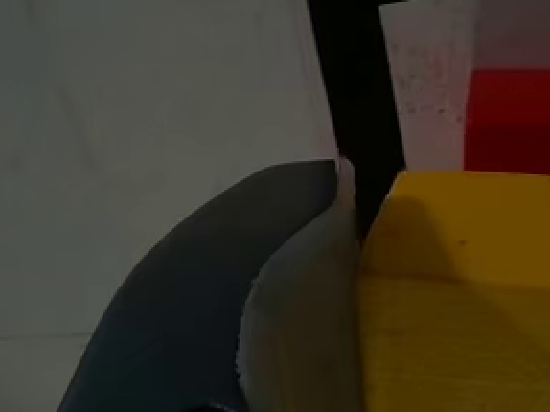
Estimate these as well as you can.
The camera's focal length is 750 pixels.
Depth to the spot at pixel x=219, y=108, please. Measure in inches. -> 8.3
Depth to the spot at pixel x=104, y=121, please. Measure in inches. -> 8.8
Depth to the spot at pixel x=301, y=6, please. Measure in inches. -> 7.6
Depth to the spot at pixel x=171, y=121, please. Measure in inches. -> 8.6
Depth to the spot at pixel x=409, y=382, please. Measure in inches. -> 4.6
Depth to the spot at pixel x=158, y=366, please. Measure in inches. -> 3.2
